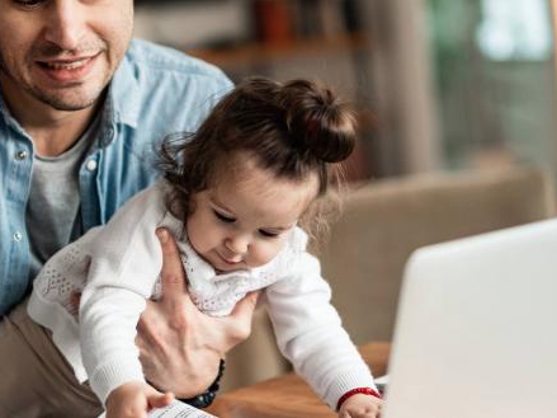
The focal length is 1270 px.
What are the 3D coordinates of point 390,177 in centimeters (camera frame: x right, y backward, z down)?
(59, -675, -17)

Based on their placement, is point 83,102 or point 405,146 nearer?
point 83,102

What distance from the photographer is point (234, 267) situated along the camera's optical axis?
1450 mm

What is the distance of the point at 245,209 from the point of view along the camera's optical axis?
134cm

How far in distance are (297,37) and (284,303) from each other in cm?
495

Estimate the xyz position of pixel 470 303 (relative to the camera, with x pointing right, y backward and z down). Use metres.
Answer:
(0.15, -0.98, 0.07)

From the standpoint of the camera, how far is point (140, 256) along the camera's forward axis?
1.40 meters

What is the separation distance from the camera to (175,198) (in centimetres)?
144

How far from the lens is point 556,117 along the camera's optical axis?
5.68 meters

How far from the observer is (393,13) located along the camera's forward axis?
6.33 meters

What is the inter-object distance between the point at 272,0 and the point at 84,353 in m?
5.07

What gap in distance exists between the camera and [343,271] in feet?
9.22

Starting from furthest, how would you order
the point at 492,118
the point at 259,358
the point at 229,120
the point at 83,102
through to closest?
the point at 492,118
the point at 259,358
the point at 83,102
the point at 229,120

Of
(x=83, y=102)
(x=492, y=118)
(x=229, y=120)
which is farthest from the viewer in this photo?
(x=492, y=118)

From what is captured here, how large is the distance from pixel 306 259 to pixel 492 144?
16.2 feet

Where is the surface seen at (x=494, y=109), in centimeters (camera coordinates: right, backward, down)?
(105, -621, -48)

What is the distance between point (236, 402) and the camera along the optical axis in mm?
1514

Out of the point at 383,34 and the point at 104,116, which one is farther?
the point at 383,34

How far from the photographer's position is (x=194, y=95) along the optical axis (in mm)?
1871

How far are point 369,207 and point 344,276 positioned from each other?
6.4 inches

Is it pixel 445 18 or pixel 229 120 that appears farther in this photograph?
pixel 445 18

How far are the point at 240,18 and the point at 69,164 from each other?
4.72m

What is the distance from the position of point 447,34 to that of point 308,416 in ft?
16.5
